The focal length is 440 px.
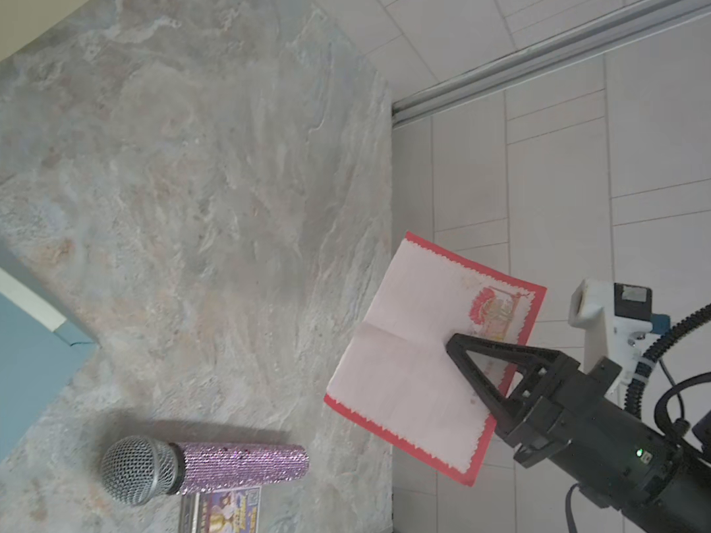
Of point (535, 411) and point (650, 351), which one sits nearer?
point (535, 411)

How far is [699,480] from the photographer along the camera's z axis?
31.5 centimetres

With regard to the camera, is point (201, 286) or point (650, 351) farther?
point (201, 286)

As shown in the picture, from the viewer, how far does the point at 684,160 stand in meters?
0.66

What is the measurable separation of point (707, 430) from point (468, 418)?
0.15 m

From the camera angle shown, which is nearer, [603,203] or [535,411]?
[535,411]

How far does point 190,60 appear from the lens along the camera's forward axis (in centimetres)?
43.4

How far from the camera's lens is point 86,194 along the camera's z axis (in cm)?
32.4

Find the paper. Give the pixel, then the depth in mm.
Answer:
(408, 376), 383 mm

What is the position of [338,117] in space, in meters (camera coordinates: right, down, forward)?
(-0.032, -0.193, 0.662)

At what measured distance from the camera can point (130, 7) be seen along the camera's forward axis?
15.02 inches

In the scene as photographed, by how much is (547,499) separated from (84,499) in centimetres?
62.7

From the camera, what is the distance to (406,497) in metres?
0.76

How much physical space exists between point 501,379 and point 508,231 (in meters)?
0.41

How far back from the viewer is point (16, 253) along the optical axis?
0.27 metres

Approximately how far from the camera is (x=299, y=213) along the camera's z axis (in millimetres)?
559

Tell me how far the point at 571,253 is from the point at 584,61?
0.844 ft

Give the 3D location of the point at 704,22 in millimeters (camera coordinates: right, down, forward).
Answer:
(421, -275, 671)
